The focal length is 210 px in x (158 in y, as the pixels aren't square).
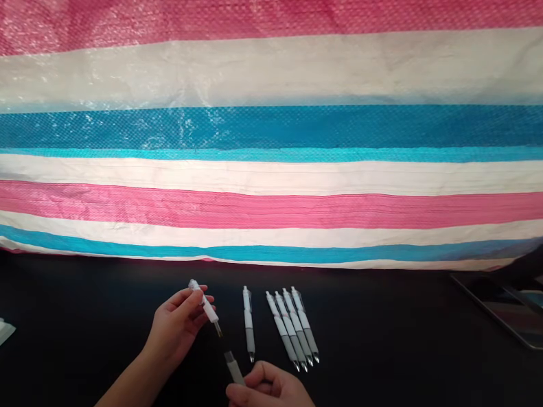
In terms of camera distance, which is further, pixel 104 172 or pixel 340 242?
pixel 340 242

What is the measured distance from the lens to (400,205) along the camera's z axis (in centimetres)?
32.6

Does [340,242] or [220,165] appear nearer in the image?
[220,165]

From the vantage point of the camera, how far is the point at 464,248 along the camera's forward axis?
0.455 m

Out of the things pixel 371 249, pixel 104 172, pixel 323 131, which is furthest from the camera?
pixel 371 249

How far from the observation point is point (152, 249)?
0.327 m

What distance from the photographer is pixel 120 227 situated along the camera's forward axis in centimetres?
28.2

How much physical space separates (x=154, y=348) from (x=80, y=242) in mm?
258

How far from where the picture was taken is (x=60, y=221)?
0.267 meters

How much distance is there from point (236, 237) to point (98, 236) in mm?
223

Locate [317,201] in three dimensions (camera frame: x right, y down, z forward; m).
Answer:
(0.055, -0.002, 0.296)

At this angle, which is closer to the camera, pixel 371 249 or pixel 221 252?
pixel 221 252

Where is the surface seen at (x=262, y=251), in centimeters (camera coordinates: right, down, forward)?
(-1.6, 10.7, 36.6)

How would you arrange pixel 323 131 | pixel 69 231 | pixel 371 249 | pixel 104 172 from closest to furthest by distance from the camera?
pixel 323 131, pixel 104 172, pixel 69 231, pixel 371 249

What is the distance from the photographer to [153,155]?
227 millimetres

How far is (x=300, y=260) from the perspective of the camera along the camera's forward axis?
403 mm

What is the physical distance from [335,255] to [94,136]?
1.383ft

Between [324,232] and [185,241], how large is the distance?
0.690 feet

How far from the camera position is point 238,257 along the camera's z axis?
0.373 m

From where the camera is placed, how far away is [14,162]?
0.233 meters

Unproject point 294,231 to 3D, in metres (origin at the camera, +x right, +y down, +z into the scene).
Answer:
(0.032, 0.055, 0.329)

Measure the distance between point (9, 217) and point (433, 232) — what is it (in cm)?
67.8

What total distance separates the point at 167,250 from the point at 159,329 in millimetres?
148
